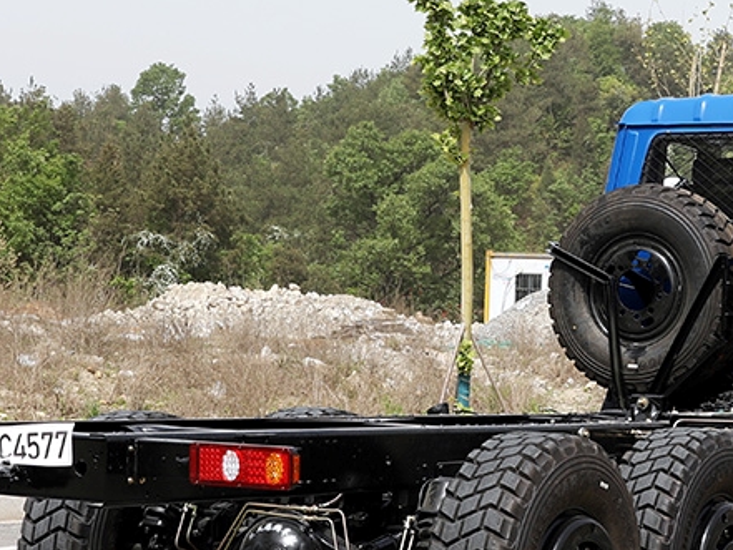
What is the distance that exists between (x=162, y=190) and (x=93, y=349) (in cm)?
4216

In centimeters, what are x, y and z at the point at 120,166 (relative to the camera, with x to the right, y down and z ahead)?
(-928, -407, 6918)

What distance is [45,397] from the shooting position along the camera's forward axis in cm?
2034

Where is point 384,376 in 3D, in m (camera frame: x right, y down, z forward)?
(0.24, 1.31, 23.30)

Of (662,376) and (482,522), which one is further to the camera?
(662,376)

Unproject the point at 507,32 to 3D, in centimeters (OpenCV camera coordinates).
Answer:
(146, -251, 1876)

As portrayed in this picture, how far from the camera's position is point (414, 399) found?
72.9 feet

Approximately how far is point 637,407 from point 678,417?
2.09 ft

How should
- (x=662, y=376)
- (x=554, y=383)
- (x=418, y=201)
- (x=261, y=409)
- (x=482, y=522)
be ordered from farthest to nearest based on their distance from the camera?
(x=418, y=201)
(x=554, y=383)
(x=261, y=409)
(x=662, y=376)
(x=482, y=522)

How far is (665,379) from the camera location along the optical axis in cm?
865

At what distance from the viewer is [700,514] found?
6855 mm

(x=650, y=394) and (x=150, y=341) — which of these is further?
(x=150, y=341)

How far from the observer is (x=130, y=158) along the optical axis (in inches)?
3179

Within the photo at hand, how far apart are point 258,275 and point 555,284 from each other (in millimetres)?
58148

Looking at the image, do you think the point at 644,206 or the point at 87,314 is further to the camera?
the point at 87,314

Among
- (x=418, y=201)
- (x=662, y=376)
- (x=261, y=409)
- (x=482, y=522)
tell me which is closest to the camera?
(x=482, y=522)

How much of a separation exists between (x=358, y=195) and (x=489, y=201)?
595 centimetres

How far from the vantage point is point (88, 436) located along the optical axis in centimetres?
581

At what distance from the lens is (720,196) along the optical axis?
379 inches

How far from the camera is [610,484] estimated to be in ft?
20.9

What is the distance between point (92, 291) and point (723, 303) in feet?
54.4

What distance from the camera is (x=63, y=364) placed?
22.0 m

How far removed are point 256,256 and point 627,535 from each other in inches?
2464
